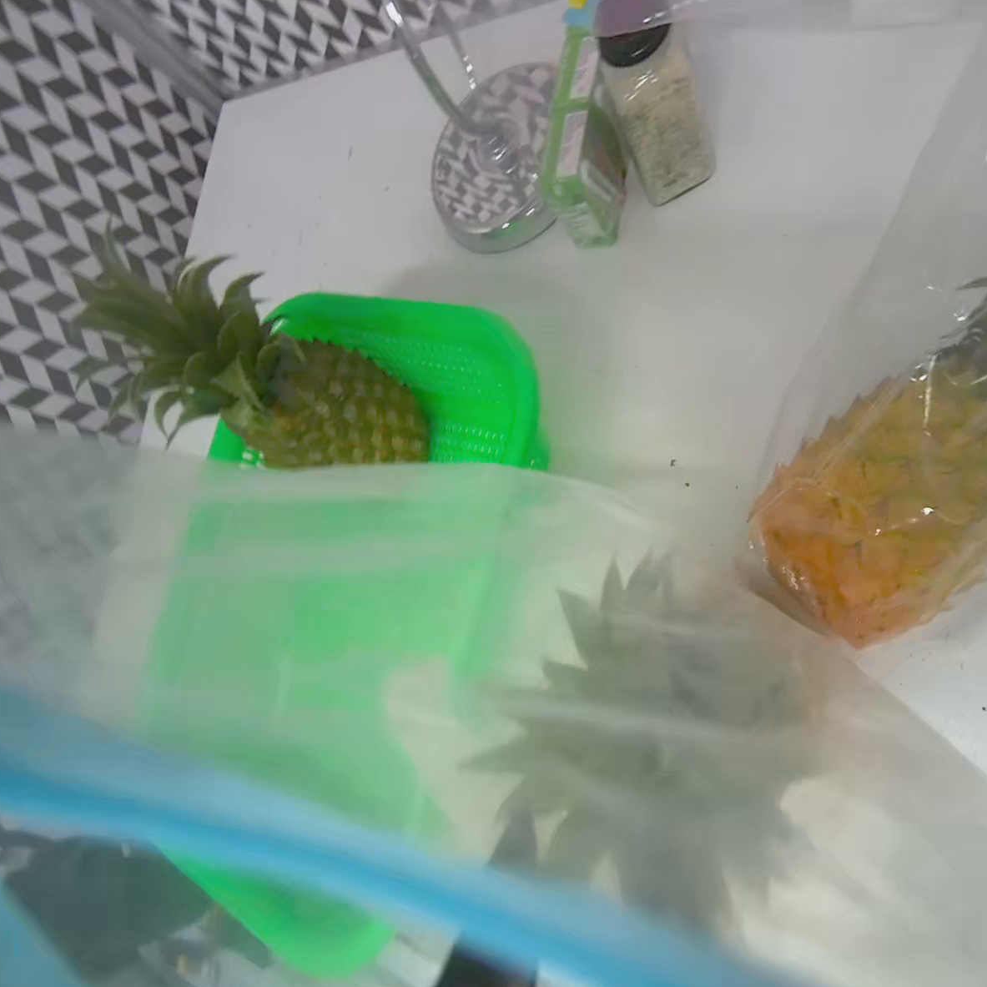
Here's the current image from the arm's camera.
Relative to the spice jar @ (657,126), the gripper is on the left.
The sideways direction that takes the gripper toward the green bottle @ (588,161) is right.
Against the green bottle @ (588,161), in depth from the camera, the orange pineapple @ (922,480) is closer.
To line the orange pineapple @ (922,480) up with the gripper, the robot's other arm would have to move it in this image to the left.
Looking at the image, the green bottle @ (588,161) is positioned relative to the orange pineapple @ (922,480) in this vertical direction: up.
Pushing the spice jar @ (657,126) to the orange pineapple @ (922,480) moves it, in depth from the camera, closer
